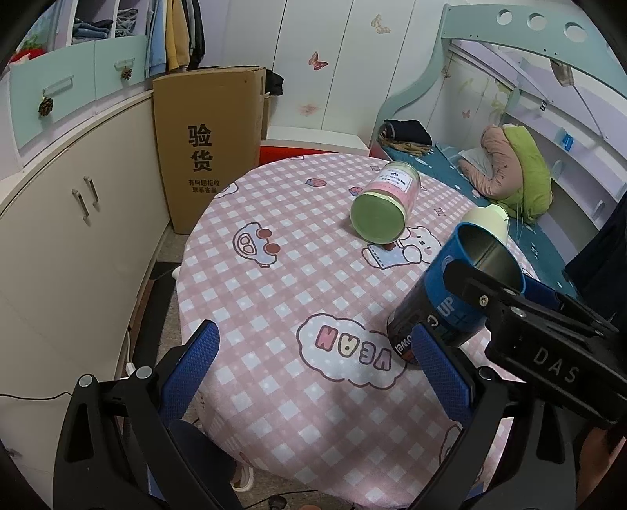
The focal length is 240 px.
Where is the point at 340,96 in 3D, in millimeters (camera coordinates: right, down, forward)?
(184, -1078, 1379)

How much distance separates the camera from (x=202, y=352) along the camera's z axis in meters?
0.092

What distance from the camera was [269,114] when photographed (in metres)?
1.424

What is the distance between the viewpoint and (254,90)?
745mm

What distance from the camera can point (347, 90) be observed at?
134.6 cm

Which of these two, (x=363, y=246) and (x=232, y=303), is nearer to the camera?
(x=232, y=303)

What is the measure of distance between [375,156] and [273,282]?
1.604 meters

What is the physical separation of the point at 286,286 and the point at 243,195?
0.163m

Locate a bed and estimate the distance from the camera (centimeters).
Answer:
(510, 184), 105.8 centimeters

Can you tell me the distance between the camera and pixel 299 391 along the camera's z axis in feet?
0.523

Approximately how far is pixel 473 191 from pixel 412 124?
60.2 centimetres

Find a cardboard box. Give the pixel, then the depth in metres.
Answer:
[208, 145], 0.870 metres

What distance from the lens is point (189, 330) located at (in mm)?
176

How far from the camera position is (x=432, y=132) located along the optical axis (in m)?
1.569

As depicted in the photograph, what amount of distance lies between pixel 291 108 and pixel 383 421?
170.3 cm

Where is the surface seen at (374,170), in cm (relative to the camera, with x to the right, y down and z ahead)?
(11.8, -16.6, 44.2)

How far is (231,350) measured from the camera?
17.3cm

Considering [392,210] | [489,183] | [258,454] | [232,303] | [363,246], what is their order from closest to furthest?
[258,454] → [232,303] → [392,210] → [363,246] → [489,183]

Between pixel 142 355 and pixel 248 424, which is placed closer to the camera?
pixel 248 424
